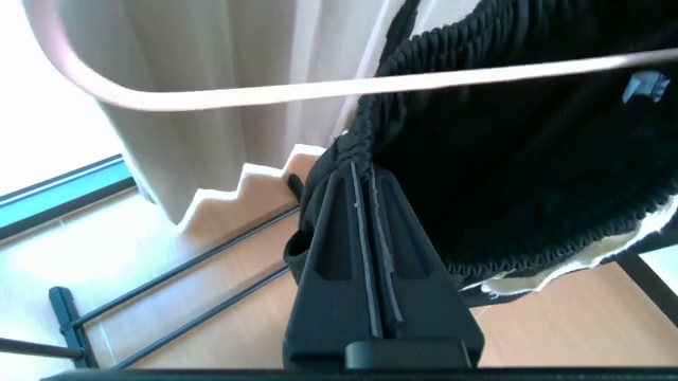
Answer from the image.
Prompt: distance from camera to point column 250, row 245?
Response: 110.7 cm.

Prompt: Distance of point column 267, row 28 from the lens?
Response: 70.1 cm.

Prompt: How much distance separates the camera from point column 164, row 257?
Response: 103.4 cm.

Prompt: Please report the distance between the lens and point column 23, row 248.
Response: 96.4 cm.

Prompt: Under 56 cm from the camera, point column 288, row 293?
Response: No.

